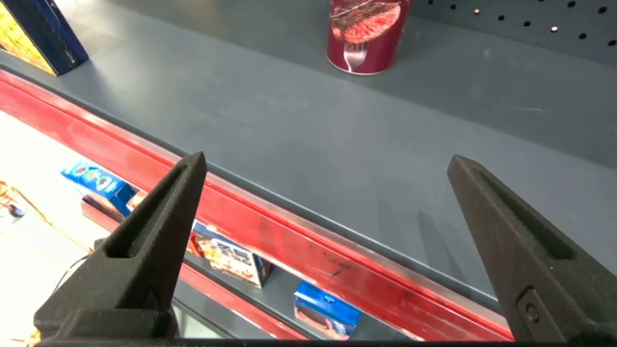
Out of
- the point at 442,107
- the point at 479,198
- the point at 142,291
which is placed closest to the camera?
the point at 142,291

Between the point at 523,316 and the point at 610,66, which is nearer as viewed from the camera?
the point at 523,316

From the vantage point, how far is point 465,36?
0.37m

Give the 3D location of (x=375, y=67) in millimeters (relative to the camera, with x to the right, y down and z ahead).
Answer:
(71, -108, 320)

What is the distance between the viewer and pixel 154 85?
28.5cm

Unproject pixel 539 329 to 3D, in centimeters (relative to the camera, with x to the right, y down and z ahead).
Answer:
(5.5, 3.7, 7.3)

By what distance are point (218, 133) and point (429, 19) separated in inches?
12.21

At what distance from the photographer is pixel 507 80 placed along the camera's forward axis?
32.7 cm

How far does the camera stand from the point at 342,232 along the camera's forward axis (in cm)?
20.9

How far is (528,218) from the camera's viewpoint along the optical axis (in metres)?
0.09

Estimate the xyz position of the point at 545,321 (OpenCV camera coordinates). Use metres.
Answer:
(0.055, 0.034, 0.071)

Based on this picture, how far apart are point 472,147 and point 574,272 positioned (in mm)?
221

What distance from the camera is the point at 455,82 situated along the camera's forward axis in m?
0.32

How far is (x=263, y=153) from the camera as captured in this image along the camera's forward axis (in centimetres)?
24.7

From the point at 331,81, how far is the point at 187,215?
0.24m

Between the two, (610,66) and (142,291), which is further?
(610,66)

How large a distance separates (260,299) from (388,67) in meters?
0.46

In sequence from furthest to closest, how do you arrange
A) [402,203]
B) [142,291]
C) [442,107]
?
[442,107]
[402,203]
[142,291]

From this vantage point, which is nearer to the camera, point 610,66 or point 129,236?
point 129,236

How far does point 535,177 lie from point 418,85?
0.13 meters

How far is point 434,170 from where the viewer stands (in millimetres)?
253

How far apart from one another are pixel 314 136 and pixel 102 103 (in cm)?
18.6

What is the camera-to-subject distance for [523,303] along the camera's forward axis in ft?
0.26
